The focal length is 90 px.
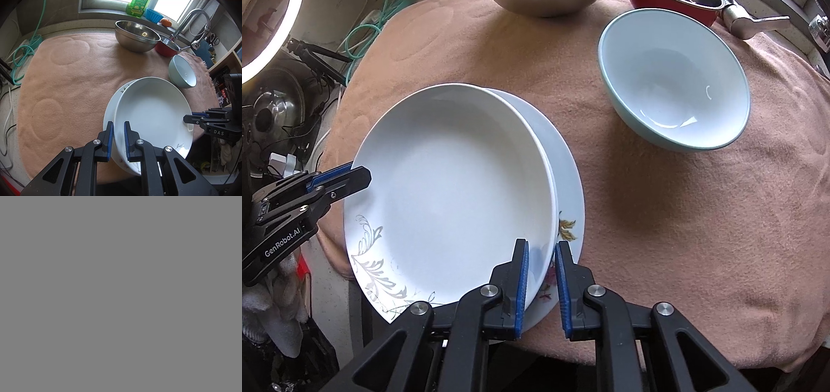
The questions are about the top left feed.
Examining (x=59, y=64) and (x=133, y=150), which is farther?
(x=59, y=64)

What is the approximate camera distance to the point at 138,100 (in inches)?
6.29

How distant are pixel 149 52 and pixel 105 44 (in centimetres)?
15.3

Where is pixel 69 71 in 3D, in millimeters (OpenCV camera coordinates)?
(-116, -67, 187)

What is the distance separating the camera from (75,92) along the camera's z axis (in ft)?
0.576

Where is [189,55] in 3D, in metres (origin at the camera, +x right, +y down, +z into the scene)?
(0.430, -0.274, 0.400)

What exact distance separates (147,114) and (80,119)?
12.2cm

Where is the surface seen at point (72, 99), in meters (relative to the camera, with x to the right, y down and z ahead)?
(-0.094, -0.002, 0.168)

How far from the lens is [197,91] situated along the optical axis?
0.295 m

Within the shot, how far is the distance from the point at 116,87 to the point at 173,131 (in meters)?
0.158

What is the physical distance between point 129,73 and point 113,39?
15.9 centimetres

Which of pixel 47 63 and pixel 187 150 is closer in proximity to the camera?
pixel 187 150

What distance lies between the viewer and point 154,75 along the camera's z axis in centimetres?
24.4

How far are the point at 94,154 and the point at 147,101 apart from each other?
0.131 meters

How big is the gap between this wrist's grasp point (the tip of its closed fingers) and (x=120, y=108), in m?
0.022

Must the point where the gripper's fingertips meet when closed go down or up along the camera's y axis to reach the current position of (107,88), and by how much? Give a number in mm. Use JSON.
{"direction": "up", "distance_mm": 60}

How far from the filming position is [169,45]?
0.302m

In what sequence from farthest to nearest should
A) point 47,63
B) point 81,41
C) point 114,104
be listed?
1. point 81,41
2. point 47,63
3. point 114,104

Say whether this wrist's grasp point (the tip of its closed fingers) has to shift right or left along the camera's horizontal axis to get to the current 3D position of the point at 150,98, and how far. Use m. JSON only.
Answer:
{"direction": "right", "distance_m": 0.060}

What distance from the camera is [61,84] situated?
0.172 meters

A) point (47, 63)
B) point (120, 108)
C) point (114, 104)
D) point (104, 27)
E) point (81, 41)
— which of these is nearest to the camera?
point (120, 108)

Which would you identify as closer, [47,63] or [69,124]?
[69,124]

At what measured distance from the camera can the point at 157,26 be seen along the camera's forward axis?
0.382m

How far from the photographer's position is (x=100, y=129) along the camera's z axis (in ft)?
0.532

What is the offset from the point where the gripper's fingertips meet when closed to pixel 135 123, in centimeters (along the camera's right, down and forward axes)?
(2.7, 0.3, 1.8)

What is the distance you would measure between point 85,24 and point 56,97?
393 millimetres

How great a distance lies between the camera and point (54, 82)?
0.169m
